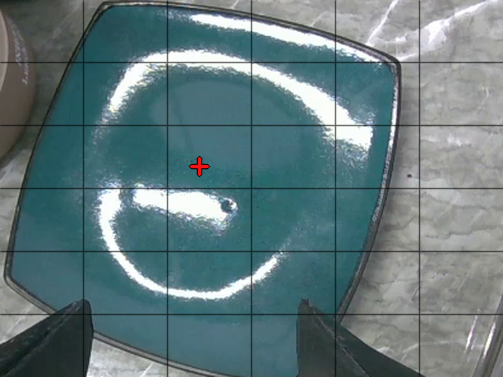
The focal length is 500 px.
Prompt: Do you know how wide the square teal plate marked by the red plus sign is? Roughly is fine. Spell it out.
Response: nineteen centimetres

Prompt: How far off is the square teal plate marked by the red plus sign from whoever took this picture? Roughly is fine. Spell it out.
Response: twenty-seven centimetres

